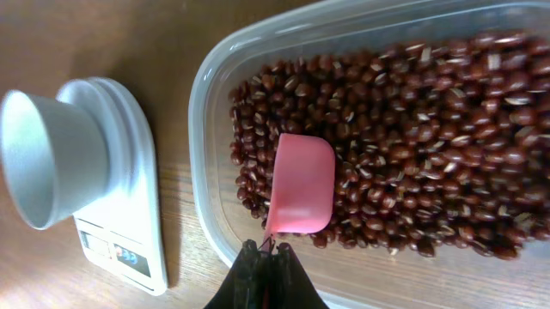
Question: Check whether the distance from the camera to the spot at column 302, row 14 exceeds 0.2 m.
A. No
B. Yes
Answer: A

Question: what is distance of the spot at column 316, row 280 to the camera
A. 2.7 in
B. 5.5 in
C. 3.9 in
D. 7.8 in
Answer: D

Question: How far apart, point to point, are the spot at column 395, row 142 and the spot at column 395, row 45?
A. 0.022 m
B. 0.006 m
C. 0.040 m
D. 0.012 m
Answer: C

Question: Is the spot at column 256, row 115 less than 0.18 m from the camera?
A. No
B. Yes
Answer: B

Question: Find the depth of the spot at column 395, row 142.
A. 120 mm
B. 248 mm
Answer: A

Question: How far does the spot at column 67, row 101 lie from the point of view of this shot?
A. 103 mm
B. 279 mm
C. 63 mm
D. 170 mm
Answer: B

